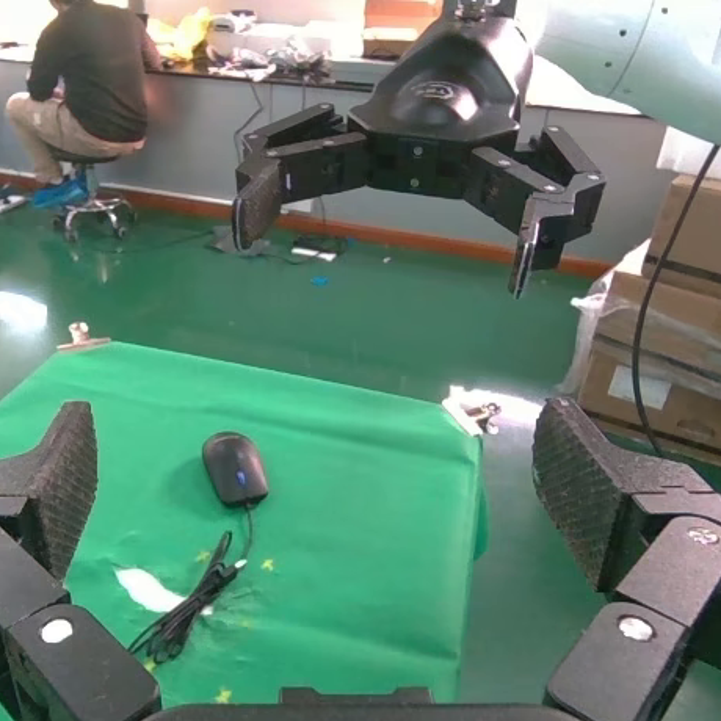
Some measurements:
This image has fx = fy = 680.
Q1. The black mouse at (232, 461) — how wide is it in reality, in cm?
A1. ~5.8 centimeters.

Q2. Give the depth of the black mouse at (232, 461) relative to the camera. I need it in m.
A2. ~0.728 meters.

